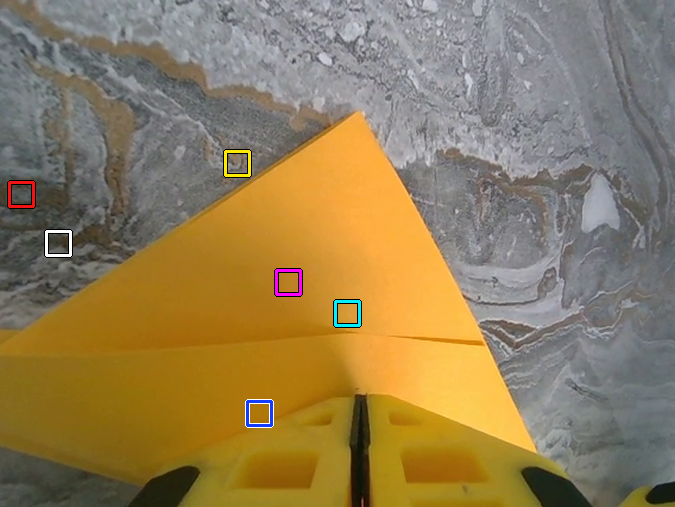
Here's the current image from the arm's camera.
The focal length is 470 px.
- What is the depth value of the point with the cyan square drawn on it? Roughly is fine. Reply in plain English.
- 0.09 metres.
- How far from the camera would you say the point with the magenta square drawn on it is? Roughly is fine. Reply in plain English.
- It's about 0.08 metres away.
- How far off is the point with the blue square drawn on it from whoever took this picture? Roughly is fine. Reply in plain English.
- Roughly 0.08 metres.
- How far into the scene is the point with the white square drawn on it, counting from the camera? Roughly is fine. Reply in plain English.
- I'd say 0.07 metres.
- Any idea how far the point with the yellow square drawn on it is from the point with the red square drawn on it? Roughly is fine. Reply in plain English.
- Roughly 0.03 metres.
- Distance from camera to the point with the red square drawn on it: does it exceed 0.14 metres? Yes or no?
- No.
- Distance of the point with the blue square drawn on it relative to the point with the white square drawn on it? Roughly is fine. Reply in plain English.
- About 0.04 metres, straight-line.
